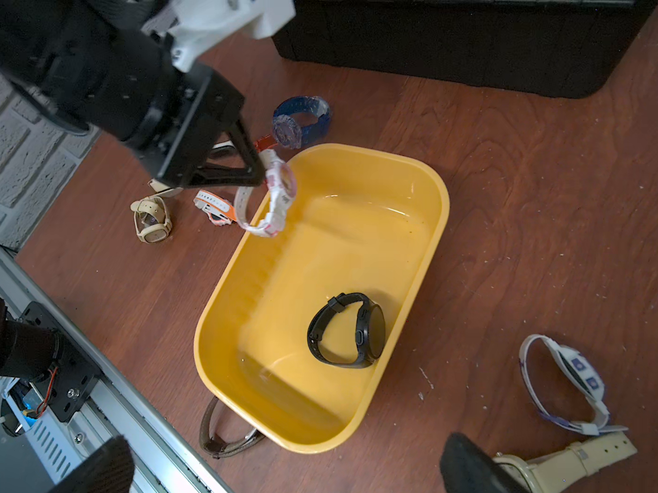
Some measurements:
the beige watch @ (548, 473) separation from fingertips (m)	0.212
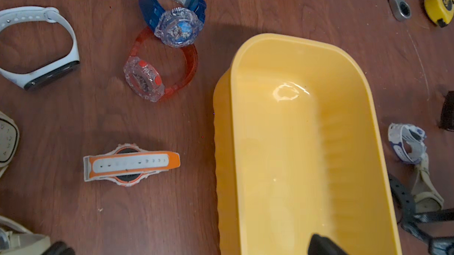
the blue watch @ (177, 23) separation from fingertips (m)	0.168
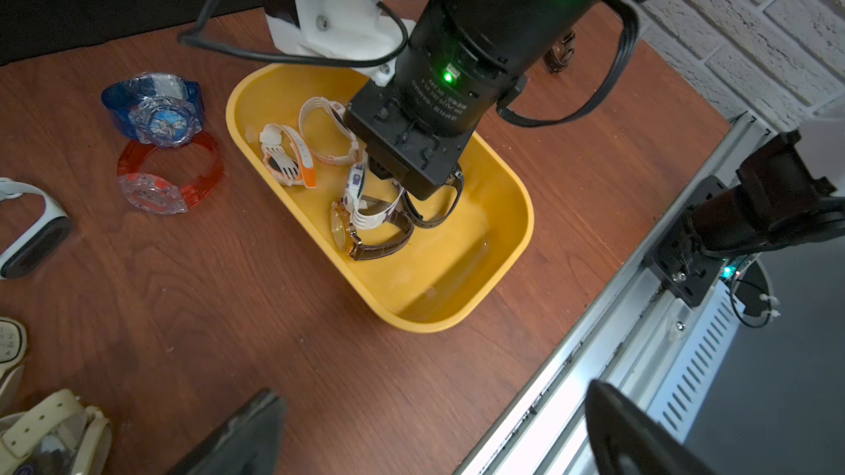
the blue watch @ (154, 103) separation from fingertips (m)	0.286
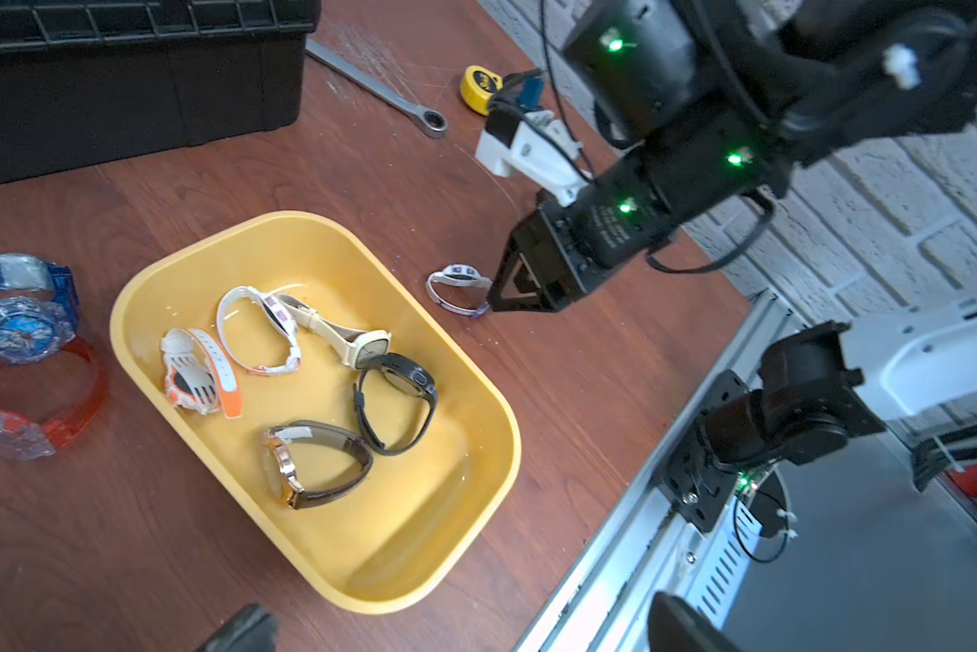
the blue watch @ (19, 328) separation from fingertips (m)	0.290
